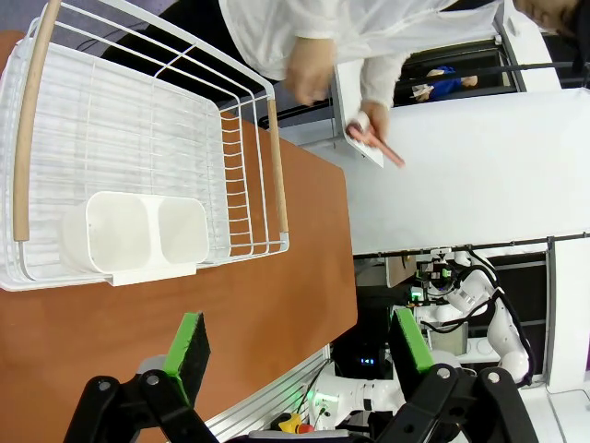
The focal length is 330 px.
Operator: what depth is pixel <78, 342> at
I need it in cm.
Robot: Roughly 34.1 cm.
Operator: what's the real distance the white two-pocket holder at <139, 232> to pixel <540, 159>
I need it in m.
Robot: Roughly 2.155 m.
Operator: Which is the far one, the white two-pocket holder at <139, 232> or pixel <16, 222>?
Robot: The white two-pocket holder at <139, 232>.
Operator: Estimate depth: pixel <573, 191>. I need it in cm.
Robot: Roughly 153.6 cm.
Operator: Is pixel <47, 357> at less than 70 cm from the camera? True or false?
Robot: True.
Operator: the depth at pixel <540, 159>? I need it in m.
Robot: Roughly 1.626 m.
